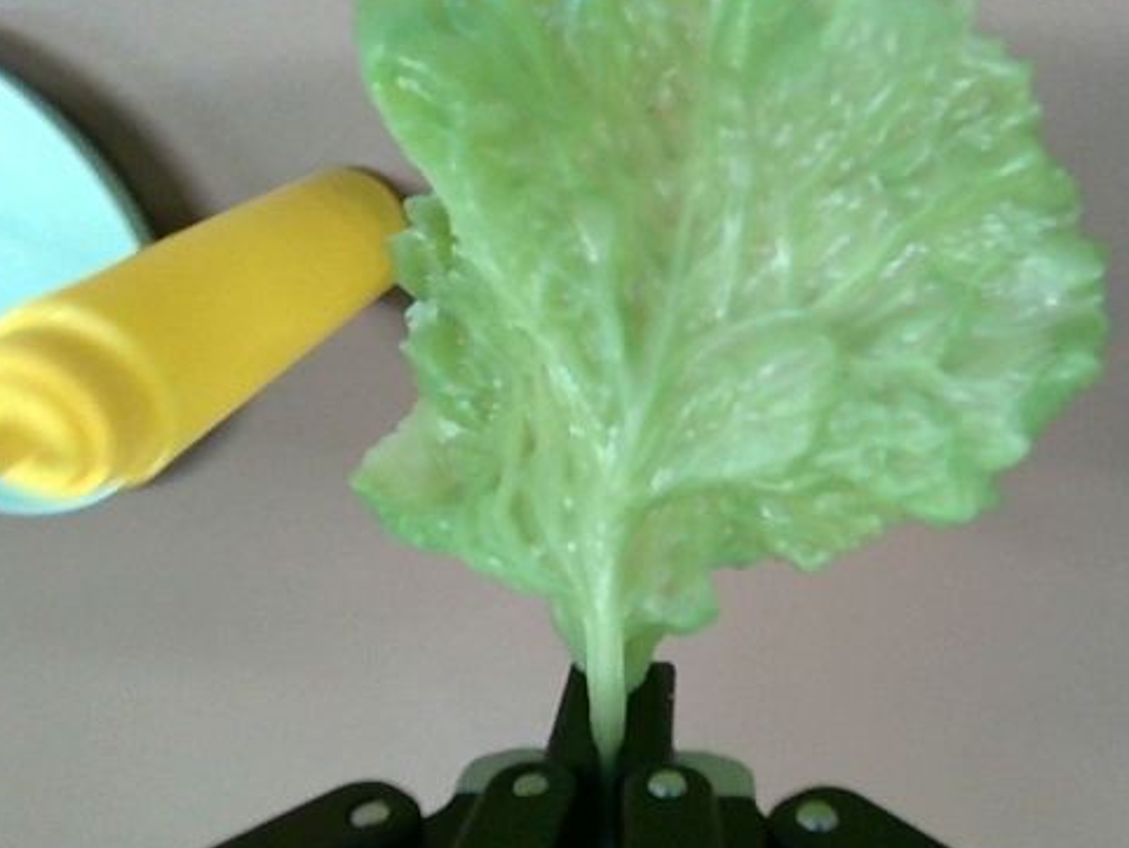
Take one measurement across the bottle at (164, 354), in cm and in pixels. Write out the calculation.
Physical size ≈ 4.5 cm
Edges: (121, 260), (201, 433)
Size in the image = √((201 − 121)² + (433 − 260)²) = 191 px
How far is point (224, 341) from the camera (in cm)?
22.6
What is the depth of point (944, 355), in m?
0.12
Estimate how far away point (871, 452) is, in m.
0.13
